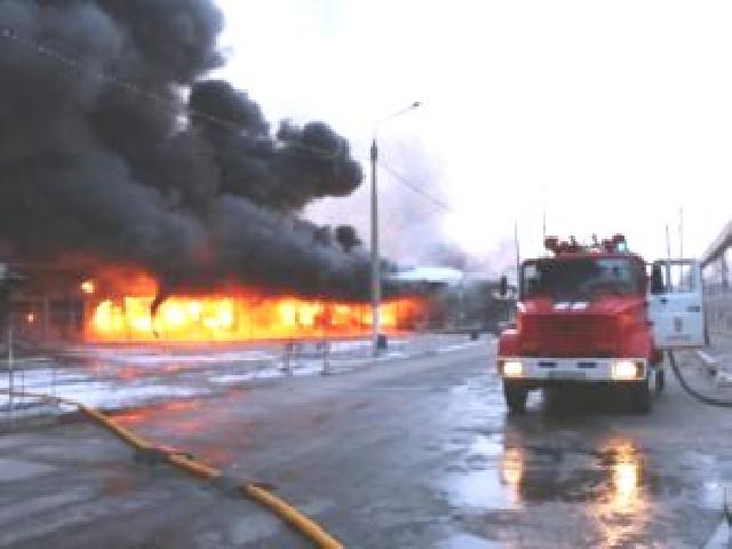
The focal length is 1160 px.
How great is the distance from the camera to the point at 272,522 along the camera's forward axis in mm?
7973

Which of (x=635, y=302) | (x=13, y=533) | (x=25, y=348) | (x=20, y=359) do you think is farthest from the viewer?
(x=25, y=348)

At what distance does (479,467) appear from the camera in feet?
35.1

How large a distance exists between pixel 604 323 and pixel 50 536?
31.0 ft

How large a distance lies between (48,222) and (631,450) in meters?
41.6

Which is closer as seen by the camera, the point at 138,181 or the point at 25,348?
the point at 25,348

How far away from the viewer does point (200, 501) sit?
8.86 metres

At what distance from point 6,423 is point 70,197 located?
3559 centimetres

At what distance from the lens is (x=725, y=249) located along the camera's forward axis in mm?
50625

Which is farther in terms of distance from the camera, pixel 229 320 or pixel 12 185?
pixel 229 320

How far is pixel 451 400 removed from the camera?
18562 millimetres

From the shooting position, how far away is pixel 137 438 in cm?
1319

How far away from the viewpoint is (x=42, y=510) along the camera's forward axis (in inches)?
334

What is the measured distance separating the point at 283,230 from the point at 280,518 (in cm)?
5272

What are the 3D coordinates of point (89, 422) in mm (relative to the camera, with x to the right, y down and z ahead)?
(-3773, 2023, 15914)

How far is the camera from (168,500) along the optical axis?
29.3 feet

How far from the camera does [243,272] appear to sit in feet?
199

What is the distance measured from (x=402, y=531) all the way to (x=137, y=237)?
4420cm

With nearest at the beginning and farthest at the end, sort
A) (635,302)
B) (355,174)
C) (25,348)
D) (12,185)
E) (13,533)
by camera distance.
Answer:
1. (13,533)
2. (635,302)
3. (25,348)
4. (12,185)
5. (355,174)

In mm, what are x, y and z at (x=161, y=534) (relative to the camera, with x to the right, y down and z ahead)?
(-1329, 1694, 7586)

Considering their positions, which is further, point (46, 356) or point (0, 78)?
point (0, 78)

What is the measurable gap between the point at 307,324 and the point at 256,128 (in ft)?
46.6

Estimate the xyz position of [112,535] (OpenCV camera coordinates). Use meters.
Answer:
(-1.64, 1.70, 7.56)
